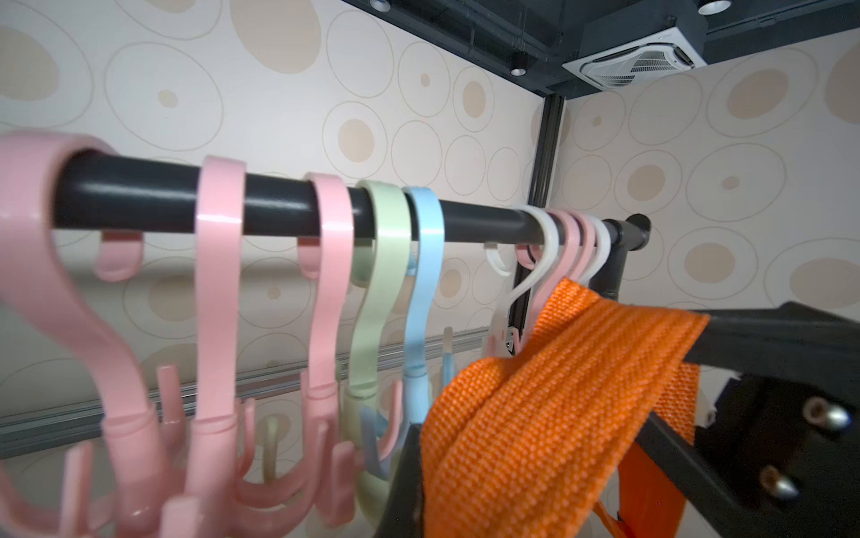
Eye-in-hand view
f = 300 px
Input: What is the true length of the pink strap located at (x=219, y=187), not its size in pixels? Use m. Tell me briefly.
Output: Probably 0.071 m.
